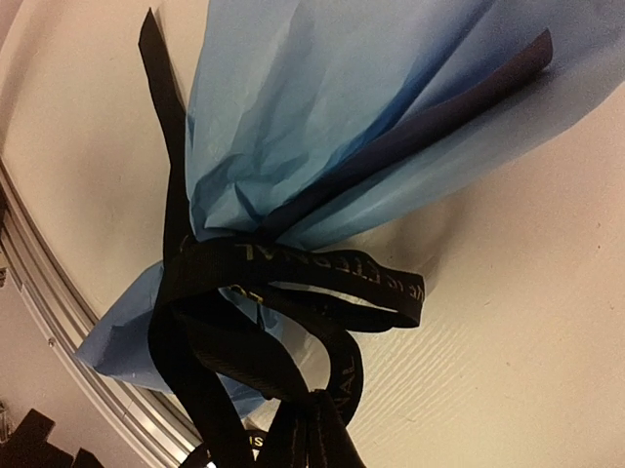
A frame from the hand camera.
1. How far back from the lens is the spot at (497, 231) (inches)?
The spot at (497, 231) sits about 6.6 in away.
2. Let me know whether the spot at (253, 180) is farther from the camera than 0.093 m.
yes
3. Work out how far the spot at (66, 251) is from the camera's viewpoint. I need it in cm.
It's about 28.7 cm away.
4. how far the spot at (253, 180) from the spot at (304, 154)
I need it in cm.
I get 2.3 cm.
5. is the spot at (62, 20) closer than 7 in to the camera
no
